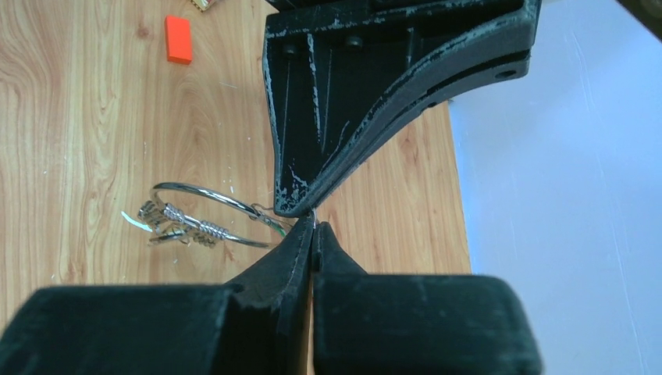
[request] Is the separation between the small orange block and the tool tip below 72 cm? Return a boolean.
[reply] True
